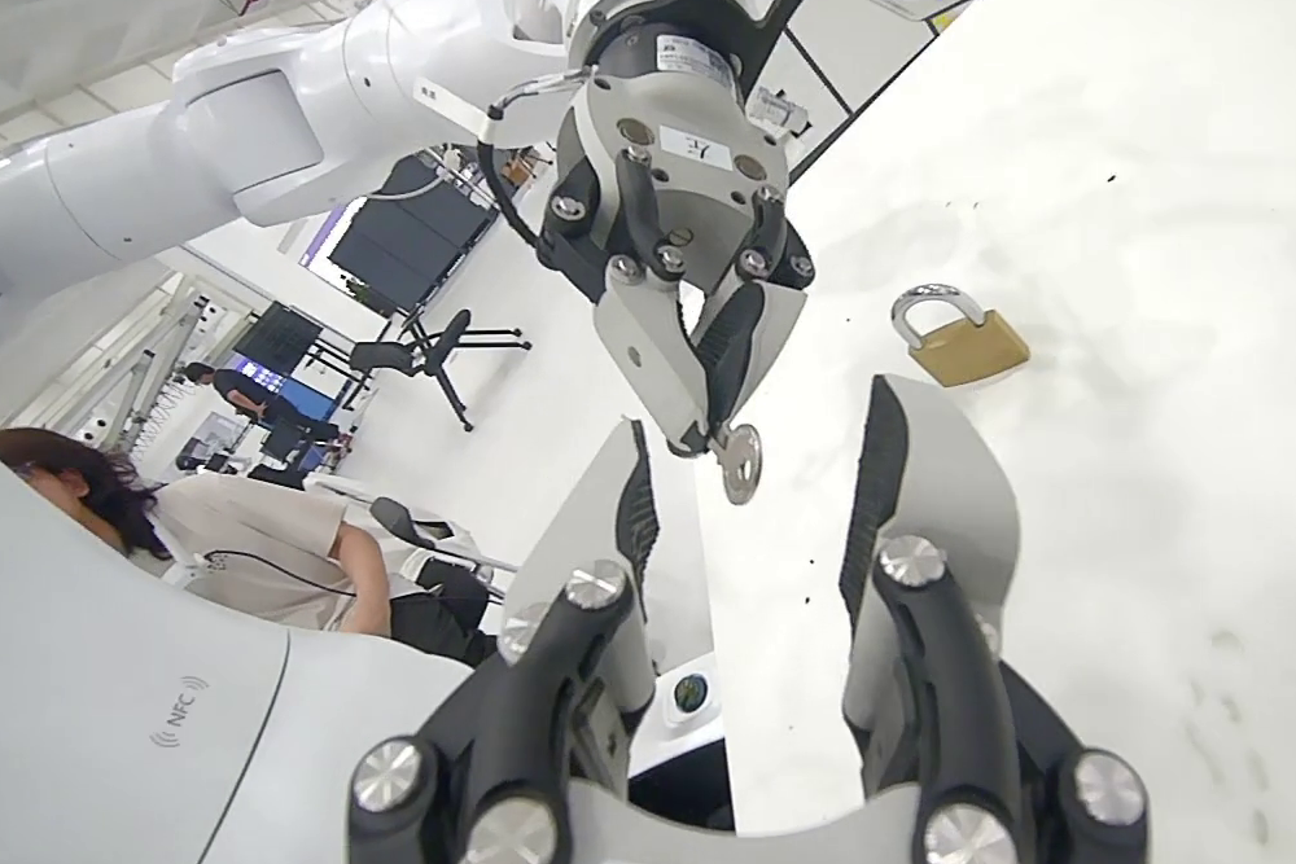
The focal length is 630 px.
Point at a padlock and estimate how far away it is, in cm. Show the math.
Position in the image: (976, 345)
Endpoints: (924, 367), (982, 310)
Span in the image = √((982 − 924)² + (367 − 310)²) = 81 px
Actual span ≈ 3.8 cm
Depth = focal length × actual span ÷ span in the image = 630 × 3.8 ÷ 81 = 29.6 cm
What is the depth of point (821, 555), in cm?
31.9
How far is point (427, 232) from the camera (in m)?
4.576
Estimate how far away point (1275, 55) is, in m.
0.257
